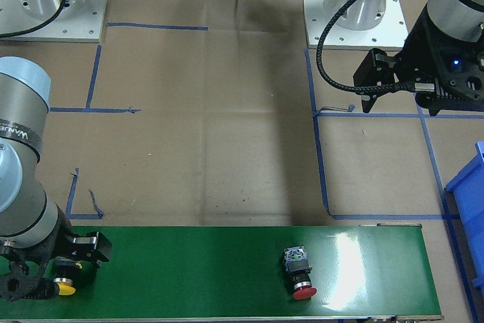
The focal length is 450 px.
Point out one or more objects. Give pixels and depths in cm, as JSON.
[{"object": "black braided cable", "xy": [345, 3], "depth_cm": 106.4}]
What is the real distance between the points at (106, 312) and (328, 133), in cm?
55.9
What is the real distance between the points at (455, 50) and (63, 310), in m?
0.644
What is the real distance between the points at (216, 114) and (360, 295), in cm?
46.7
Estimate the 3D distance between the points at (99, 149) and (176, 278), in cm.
33.1
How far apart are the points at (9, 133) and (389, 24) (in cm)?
93.0
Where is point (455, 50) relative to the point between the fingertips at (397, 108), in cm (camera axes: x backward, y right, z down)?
15.8, 0.2, -4.4
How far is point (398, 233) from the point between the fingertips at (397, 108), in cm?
27.1
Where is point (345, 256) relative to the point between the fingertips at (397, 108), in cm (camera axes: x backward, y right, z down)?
-15.0, -3.6, 23.7
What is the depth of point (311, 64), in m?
1.053
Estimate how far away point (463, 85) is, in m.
0.431
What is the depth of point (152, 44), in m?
1.056
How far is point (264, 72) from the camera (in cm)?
103.6
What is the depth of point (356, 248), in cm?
76.9
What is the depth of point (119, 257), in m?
0.742
